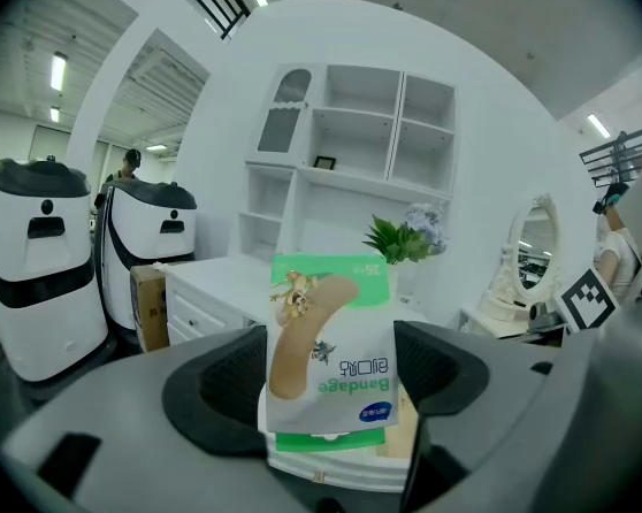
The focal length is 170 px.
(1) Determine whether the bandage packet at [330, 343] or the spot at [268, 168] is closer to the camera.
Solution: bandage packet at [330, 343]
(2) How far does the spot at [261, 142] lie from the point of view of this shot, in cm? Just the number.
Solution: 74.4
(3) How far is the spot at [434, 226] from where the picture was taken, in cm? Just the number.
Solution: 38.8
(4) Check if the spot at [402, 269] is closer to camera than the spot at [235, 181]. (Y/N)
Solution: Y
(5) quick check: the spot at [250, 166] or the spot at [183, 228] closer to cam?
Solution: spot at [250, 166]
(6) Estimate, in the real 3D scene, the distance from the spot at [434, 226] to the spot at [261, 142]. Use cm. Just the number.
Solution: 84.9
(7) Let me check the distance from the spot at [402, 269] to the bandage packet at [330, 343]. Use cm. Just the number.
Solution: 96.9
